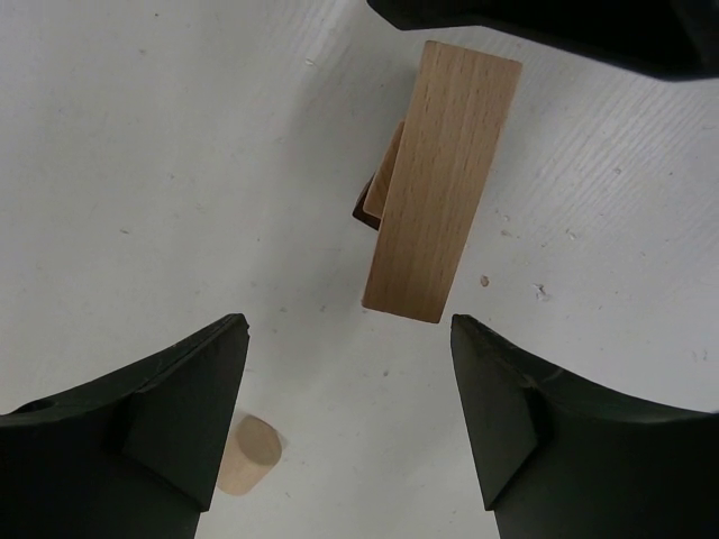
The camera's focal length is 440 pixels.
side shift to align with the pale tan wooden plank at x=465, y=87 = right 3.1 centimetres
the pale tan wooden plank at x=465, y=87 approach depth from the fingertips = 2.3 centimetres
